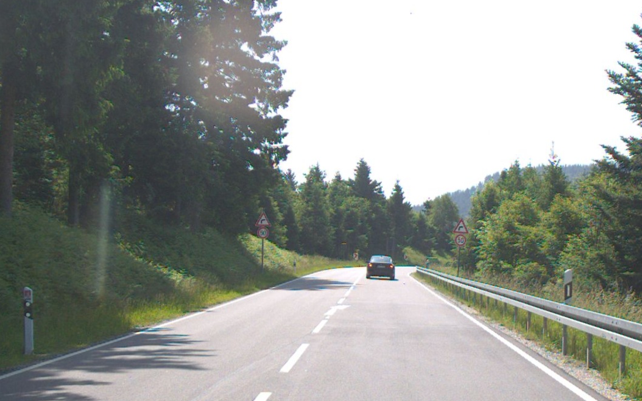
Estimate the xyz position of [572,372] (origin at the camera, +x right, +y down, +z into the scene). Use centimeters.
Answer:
(342, 221, 1305)

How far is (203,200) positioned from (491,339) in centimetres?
4605

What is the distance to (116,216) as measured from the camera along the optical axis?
46.3 meters

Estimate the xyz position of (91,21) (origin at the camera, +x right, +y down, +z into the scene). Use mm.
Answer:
(-6260, -4651, 27808)

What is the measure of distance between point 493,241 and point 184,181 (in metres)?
19.1

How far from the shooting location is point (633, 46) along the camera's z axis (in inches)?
1422

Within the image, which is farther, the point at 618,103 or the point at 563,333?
the point at 618,103

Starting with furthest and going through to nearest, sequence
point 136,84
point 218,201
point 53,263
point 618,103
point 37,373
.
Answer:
point 218,201 → point 136,84 → point 618,103 → point 53,263 → point 37,373

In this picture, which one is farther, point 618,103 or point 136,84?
point 136,84

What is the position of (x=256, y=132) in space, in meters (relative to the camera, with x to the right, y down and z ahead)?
(-4.14, -4.14, 63.97)

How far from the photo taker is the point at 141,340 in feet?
59.4

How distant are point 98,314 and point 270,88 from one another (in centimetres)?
4637

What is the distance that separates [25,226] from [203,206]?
2652cm

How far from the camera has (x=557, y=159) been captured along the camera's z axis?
66508 millimetres

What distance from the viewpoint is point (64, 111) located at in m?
27.3

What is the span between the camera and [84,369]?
13.5 metres

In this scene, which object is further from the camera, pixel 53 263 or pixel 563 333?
pixel 53 263

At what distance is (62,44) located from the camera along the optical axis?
2720 centimetres

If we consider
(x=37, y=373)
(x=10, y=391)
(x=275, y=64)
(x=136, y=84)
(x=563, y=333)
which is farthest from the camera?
(x=275, y=64)

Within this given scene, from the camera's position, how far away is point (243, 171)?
64.4 m

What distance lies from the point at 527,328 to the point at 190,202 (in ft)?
116

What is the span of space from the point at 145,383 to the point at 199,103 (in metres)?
43.4

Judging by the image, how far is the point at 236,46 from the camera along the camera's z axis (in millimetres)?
70055
